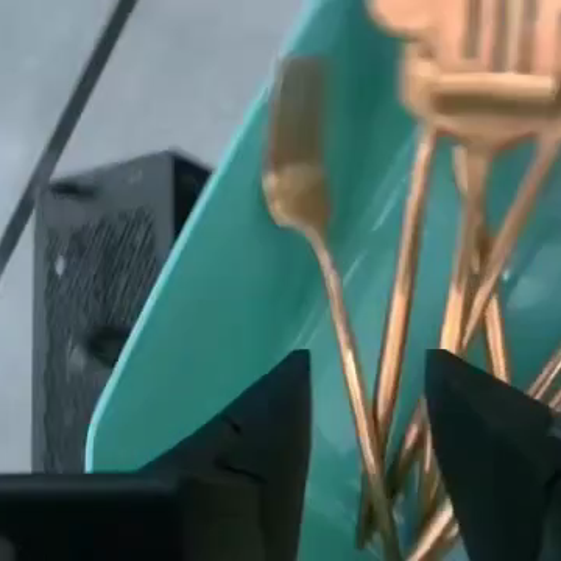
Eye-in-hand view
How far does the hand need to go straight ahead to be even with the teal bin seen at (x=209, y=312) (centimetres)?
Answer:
approx. 5.8 centimetres
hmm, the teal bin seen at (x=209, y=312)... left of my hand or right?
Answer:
left
